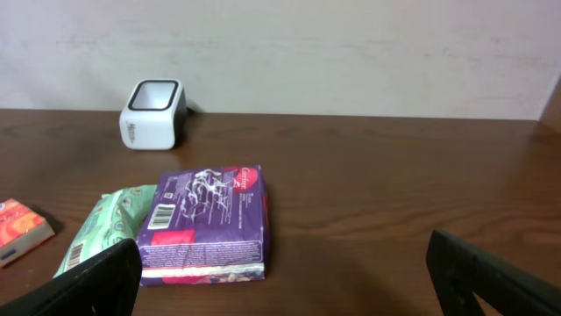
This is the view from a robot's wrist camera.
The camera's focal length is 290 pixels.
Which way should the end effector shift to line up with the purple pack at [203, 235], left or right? left
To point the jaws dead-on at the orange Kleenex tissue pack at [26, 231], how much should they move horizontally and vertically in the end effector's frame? 25 centimeters to the left, then 12 centimeters down
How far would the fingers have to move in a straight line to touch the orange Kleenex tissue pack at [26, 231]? 32 centimeters
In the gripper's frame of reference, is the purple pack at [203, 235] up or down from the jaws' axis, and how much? 9 centimeters down
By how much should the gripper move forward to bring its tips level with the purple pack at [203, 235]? 12 centimeters
